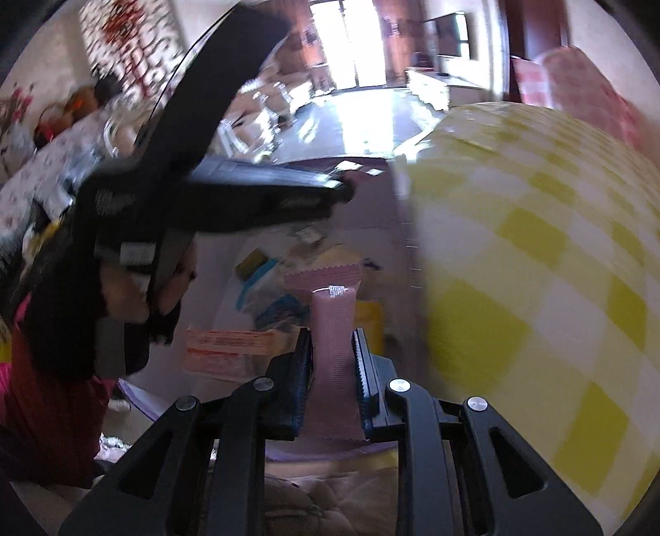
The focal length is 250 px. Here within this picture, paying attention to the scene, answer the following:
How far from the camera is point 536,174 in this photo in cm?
20.8

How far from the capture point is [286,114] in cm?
285.4

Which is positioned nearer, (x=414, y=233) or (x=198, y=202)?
(x=198, y=202)

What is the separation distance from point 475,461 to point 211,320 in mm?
344

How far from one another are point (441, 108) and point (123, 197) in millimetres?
3498

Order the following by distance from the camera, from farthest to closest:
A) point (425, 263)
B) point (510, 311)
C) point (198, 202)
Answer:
point (425, 263) → point (510, 311) → point (198, 202)

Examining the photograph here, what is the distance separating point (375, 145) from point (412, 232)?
90.96 inches

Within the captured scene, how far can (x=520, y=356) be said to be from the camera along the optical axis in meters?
0.106

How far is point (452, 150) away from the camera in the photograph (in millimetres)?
258

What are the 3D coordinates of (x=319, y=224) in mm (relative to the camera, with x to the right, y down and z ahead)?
(-19, -74, 383)

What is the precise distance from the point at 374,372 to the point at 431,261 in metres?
0.101

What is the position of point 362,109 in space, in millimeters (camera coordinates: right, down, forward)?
(443, -2345, 3074)

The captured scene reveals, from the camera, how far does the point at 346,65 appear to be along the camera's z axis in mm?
3564

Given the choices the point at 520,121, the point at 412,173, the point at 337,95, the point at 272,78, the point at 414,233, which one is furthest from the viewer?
the point at 337,95

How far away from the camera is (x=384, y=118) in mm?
2675

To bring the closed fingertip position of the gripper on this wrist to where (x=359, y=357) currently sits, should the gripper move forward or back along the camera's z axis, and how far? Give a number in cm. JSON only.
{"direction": "back", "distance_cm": 3.5}

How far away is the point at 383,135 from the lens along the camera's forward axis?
2.290m

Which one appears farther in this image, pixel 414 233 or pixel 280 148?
pixel 280 148

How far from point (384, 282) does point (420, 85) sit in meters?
4.103

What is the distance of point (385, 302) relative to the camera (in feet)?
0.929

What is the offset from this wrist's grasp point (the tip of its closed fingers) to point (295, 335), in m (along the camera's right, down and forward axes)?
(-0.037, 0.025, 0.116)

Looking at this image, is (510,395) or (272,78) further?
(272,78)

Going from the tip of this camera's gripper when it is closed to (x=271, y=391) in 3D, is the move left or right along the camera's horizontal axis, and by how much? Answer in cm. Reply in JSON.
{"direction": "left", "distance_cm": 2.0}

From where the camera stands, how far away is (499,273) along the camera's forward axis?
5.58 inches

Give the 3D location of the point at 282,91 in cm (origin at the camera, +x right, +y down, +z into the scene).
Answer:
(-62.8, -234.7, 262.0)

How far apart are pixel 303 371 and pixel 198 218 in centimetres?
6.9

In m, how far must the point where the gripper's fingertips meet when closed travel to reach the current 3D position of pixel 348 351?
0.027
